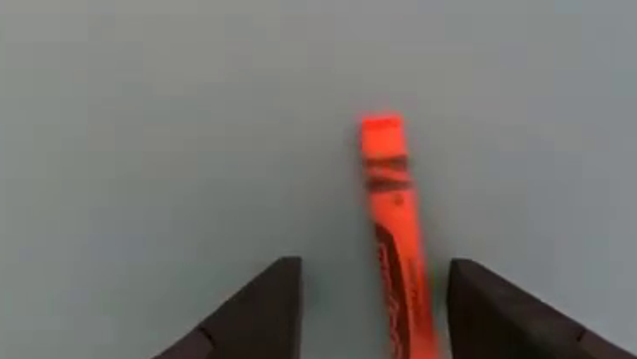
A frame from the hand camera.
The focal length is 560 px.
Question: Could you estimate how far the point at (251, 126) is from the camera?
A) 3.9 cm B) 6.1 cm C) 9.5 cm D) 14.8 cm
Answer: C

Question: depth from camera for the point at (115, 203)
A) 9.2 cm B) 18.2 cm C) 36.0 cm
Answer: A

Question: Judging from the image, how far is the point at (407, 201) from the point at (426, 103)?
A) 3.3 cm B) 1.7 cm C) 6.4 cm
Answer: B

